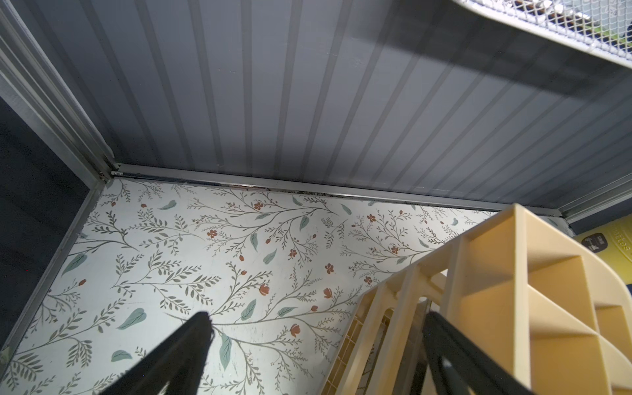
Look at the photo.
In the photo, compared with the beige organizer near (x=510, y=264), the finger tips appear lower.
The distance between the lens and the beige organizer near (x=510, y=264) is 0.140 metres.
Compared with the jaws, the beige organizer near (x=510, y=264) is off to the right.
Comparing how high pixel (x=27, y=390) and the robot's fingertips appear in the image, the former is lower.
